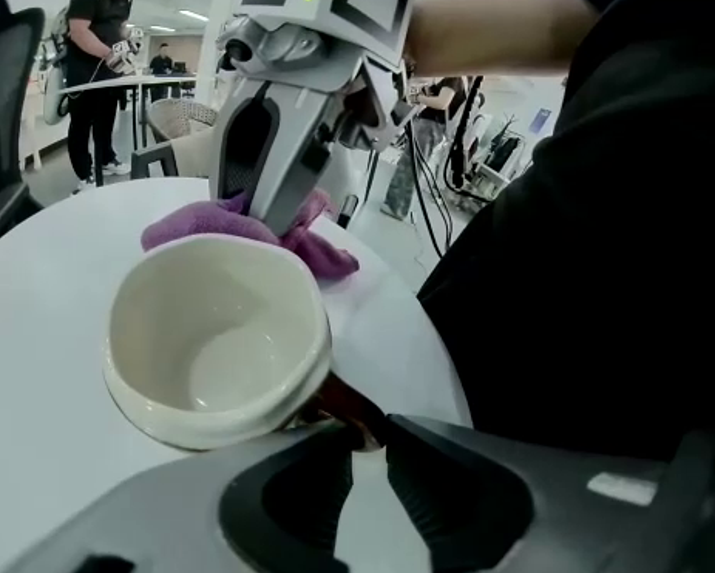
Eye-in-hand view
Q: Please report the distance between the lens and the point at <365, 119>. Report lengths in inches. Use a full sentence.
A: The distance between the lens and the point at <365, 119> is 5.5 inches.
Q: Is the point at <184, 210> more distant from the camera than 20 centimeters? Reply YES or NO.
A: NO
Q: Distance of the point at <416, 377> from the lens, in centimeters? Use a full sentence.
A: In this image, the depth of the point at <416, 377> is roughly 17.6 centimeters.
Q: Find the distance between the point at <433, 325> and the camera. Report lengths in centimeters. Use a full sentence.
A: The camera is separated from the point at <433, 325> by 22.5 centimeters.
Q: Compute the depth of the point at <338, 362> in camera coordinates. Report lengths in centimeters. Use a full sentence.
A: Looking through the camera, the point at <338, 362> is about 16.4 centimeters away.
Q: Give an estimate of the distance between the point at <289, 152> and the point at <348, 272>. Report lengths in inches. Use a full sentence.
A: The distance separating the point at <289, 152> and the point at <348, 272> is roughly 5.0 inches.
